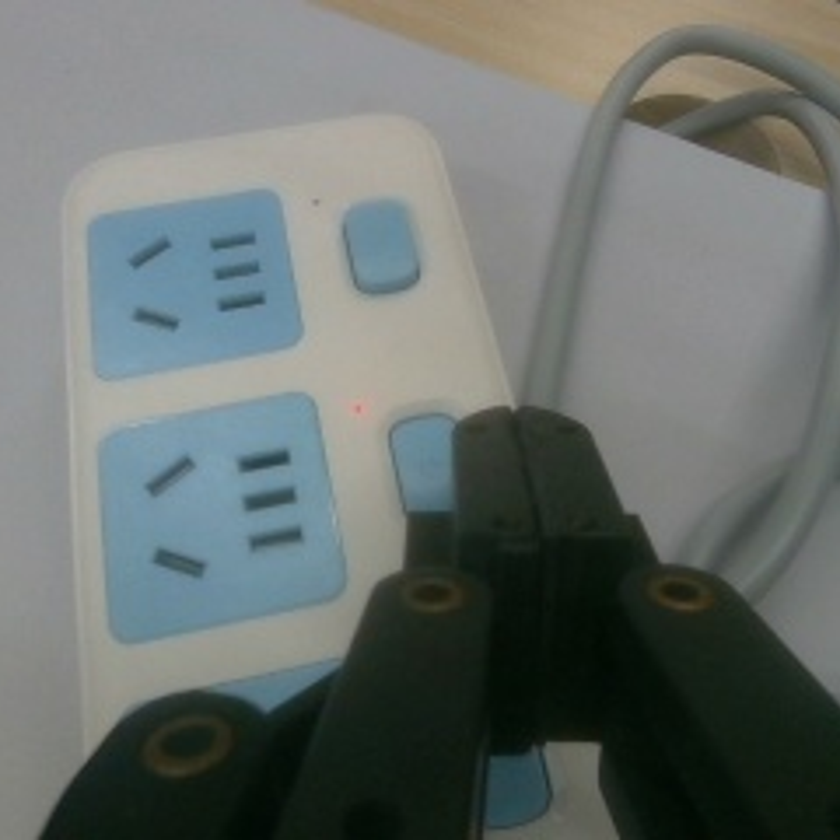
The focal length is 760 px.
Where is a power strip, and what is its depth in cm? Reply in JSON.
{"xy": [285, 355], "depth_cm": 12.6}
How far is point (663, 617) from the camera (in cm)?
6.8
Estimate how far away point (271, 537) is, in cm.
11.4
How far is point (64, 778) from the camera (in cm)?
12.7
